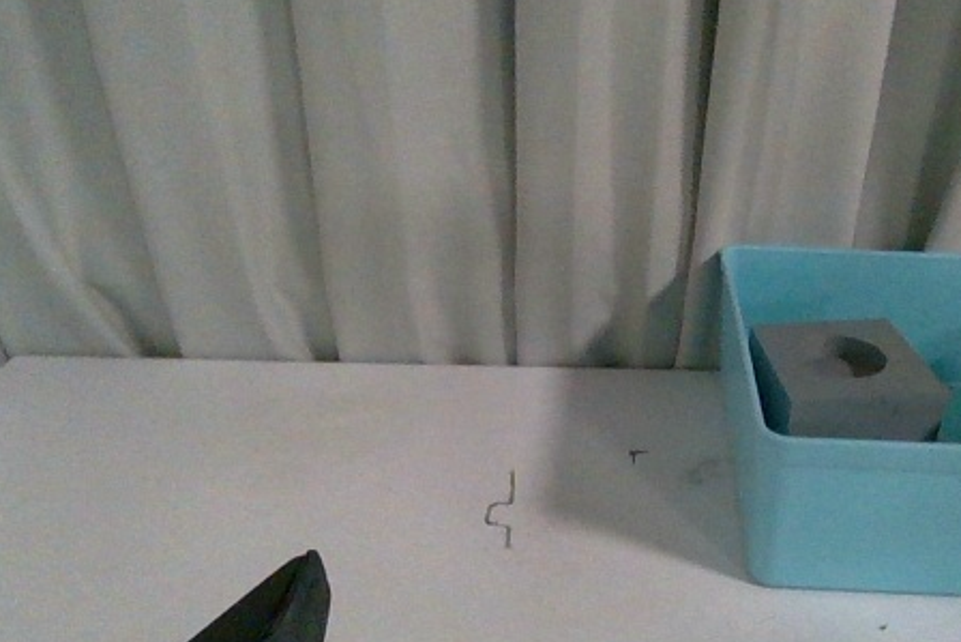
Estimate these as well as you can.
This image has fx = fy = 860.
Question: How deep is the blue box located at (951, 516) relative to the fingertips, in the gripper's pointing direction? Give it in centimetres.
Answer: 25.5 centimetres

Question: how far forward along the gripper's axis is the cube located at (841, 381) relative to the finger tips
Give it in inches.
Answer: 13.5 inches

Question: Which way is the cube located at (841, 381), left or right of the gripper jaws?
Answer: right

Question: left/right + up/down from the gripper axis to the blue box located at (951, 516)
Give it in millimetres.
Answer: right: 175 millimetres and down: 199 millimetres

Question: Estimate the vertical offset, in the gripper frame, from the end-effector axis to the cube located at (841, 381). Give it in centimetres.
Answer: down: 17.1 centimetres

